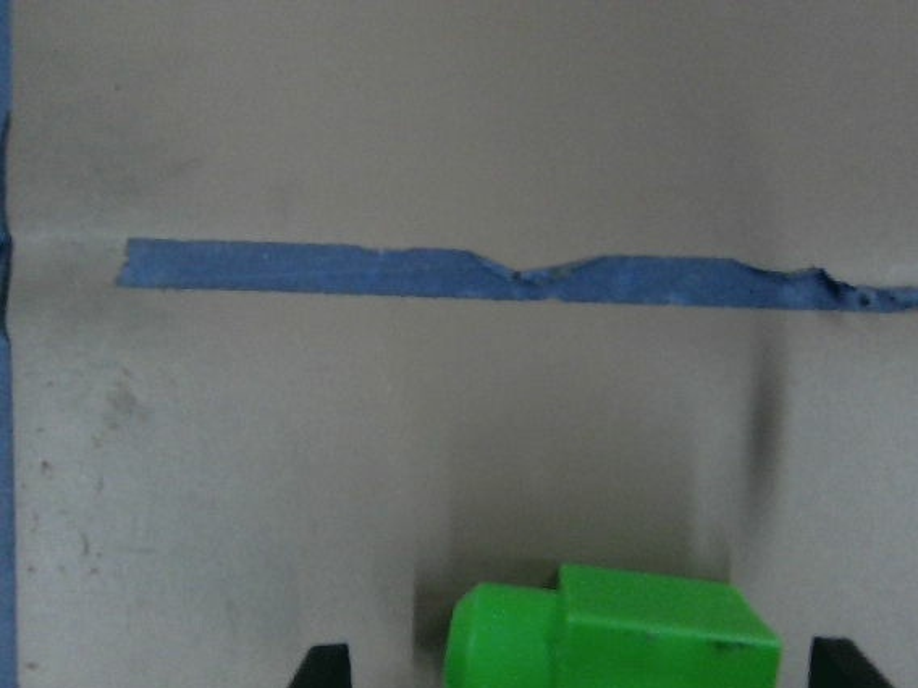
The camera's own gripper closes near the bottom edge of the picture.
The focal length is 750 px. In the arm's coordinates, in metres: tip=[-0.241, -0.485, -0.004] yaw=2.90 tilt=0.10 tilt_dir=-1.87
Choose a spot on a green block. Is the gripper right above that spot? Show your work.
Green block: at (619, 671)
Spot straight below the gripper: (575, 658)
Offset right in the picture: about 0.005 m
Offset up in the picture: about 0.008 m
Picture right, in the arm's axes = (cos(yaw), sin(yaw)) = (cos(2.90), sin(2.90)) = (-0.971, 0.239)
Picture up, in the arm's axes = (-sin(yaw), cos(yaw)) = (-0.239, -0.971)
Move = offset right * picture right + offset up * picture up = 0.005 * (-0.971, 0.239) + 0.008 * (-0.239, -0.971) = (-0.007, -0.007) m
Goal = tip + move = (-0.241, -0.485) + (-0.007, -0.007) = (-0.248, -0.492) m
Distance to move = sqrt((-0.007)^2 + (-0.007)^2) = 0.010 m
Lined up (within 0.02 m)? 0.010 < 0.02, so yes
